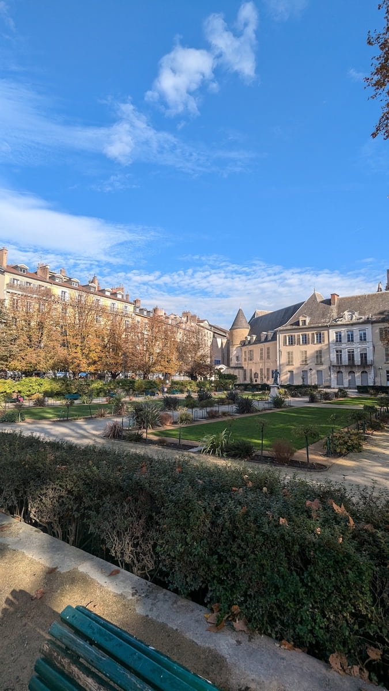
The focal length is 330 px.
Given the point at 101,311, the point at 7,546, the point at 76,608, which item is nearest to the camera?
the point at 76,608

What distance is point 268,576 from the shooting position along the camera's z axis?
97.3 inches

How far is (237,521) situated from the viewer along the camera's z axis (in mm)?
2783

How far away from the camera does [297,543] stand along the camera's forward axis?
248 cm

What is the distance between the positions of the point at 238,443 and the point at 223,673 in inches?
320

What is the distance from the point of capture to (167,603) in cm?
267

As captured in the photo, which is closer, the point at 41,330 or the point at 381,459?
the point at 381,459

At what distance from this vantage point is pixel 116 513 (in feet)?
12.0

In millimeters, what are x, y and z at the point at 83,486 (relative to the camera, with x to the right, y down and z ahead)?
(-1378, 1752, 4051)

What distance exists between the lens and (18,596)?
2844 millimetres

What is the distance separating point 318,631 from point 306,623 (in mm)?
97

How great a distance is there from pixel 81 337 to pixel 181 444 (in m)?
28.5

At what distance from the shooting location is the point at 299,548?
8.11 feet

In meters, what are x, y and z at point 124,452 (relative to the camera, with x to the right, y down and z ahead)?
(-1.25, 1.90, 5.81)

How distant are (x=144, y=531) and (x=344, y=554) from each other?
6.53ft

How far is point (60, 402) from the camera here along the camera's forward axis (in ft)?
90.4

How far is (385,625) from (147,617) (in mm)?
1679

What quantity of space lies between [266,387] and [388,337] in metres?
35.7

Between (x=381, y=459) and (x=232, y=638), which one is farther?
(x=381, y=459)

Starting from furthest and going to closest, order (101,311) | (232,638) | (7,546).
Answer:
1. (101,311)
2. (7,546)
3. (232,638)

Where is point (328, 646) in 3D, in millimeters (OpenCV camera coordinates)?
(901, 2030, 2205)

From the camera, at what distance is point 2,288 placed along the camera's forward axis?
46688mm
